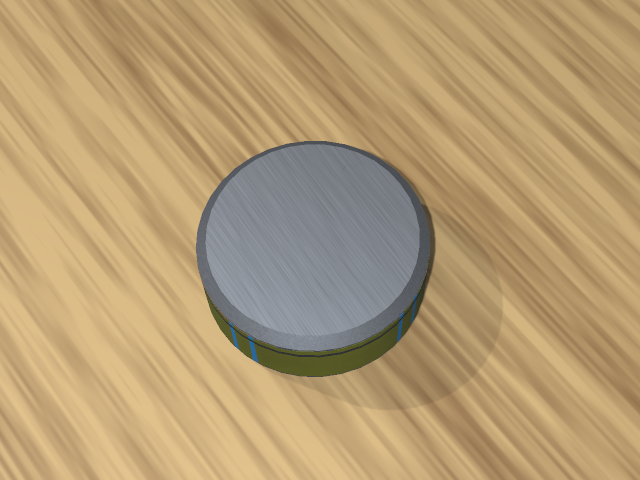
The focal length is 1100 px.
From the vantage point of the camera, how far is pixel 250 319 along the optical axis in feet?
1.249

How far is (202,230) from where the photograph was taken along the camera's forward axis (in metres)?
0.398

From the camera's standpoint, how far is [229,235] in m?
0.395

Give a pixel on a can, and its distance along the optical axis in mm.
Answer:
(313,257), 390 mm

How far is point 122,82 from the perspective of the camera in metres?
0.468

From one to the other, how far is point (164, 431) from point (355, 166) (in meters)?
0.120

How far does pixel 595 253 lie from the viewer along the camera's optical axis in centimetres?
42.7

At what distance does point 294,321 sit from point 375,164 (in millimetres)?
69

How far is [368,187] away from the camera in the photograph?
0.403m

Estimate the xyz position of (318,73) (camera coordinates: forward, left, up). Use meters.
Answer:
(0.468, 0.001, 0.071)

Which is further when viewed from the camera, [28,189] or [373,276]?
[28,189]

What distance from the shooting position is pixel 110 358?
0.413m

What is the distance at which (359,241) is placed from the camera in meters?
0.393

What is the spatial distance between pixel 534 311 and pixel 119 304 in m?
0.159

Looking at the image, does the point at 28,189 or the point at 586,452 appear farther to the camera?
the point at 28,189

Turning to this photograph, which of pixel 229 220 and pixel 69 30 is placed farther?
pixel 69 30

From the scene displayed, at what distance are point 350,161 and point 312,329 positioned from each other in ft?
0.224

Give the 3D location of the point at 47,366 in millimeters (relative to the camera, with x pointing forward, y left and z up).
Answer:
(412, 102, -47)
